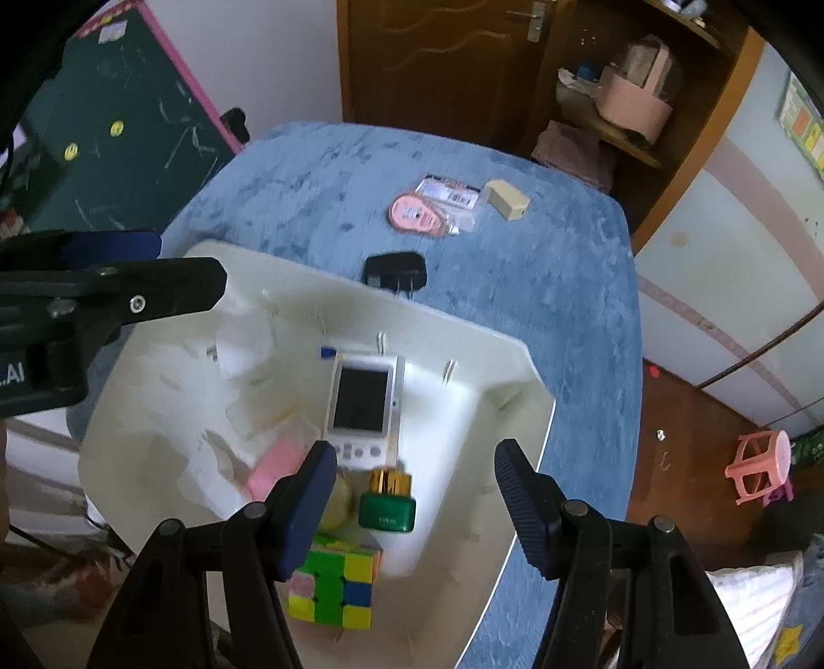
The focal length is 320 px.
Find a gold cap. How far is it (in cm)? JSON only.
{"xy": [384, 481], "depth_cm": 20.8}
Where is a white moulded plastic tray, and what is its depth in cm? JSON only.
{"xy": [473, 389], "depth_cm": 26.4}
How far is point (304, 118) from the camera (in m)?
0.95
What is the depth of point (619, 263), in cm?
34.2
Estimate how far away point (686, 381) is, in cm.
103.0
